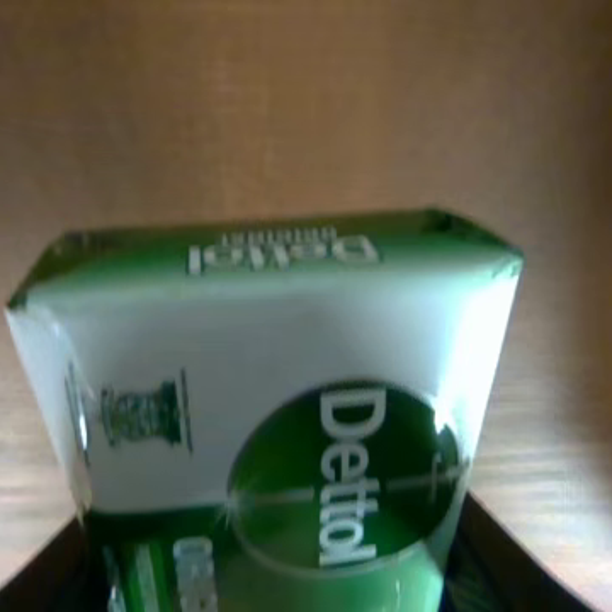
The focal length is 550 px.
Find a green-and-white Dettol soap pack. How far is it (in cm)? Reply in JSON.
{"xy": [260, 356], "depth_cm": 5.8}
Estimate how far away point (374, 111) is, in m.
0.137
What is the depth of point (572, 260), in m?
0.151
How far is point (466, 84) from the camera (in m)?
0.134
